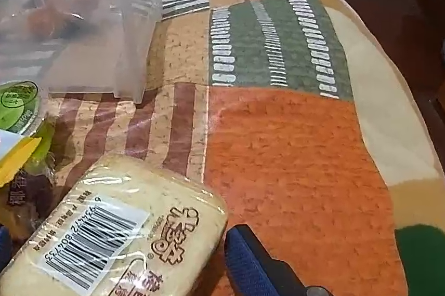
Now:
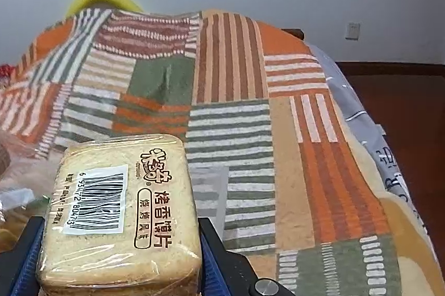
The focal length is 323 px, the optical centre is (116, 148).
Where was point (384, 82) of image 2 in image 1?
out of view
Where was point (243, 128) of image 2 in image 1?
out of view
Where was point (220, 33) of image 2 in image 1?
out of view
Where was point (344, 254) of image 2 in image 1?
[271, 1]
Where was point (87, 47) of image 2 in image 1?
out of view
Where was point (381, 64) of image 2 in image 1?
out of view
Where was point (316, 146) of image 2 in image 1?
out of view
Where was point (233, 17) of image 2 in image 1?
out of view
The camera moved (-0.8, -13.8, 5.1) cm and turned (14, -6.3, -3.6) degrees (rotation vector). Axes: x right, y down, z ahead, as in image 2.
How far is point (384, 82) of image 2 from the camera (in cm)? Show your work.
In image 1: out of view, so can't triangulate
Depth by eye ≈ 127.7 cm
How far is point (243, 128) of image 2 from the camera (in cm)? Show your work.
In image 1: out of view, so can't triangulate
Depth by eye ≈ 42.1 cm
